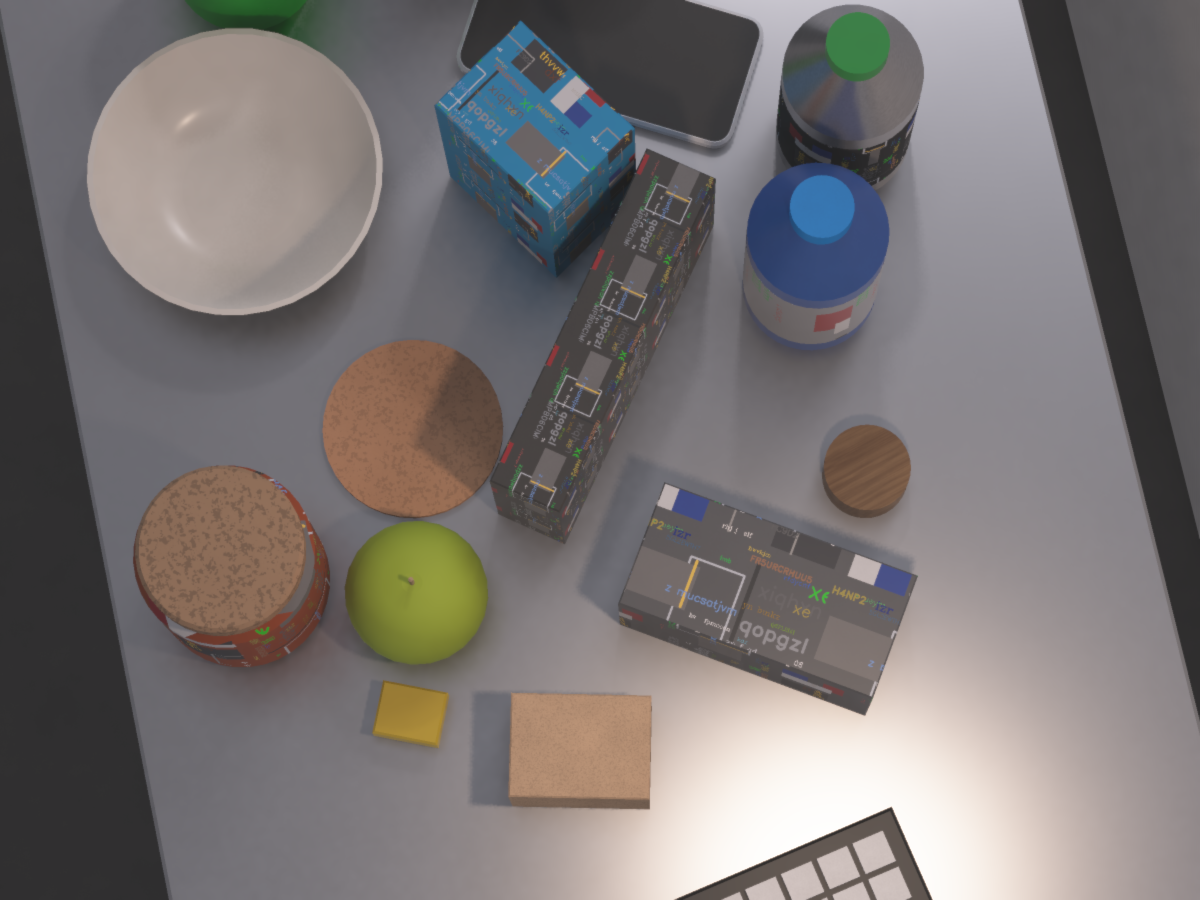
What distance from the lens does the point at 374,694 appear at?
1863mm

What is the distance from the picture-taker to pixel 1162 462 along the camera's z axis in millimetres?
2700

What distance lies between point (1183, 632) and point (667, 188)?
0.983 meters

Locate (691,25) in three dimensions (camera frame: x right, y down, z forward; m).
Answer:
(0.047, -0.217, 1.915)

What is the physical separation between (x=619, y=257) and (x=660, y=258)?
0.065ft

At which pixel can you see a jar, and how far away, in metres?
(231,565), 1.766 metres

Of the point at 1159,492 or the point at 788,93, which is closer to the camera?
the point at 788,93

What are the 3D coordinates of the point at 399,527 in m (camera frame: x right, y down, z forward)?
(-0.098, 0.038, 1.828)

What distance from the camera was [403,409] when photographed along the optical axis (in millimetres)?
1885

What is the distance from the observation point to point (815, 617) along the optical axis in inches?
70.57

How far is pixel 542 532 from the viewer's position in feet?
6.133

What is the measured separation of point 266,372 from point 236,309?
4.8 centimetres

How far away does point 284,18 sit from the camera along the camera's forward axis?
6.317ft

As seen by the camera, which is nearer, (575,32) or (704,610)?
(704,610)

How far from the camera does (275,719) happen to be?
1861mm

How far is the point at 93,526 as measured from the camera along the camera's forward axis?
8.877 feet

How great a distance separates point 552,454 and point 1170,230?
0.878 m

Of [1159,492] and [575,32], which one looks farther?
[1159,492]
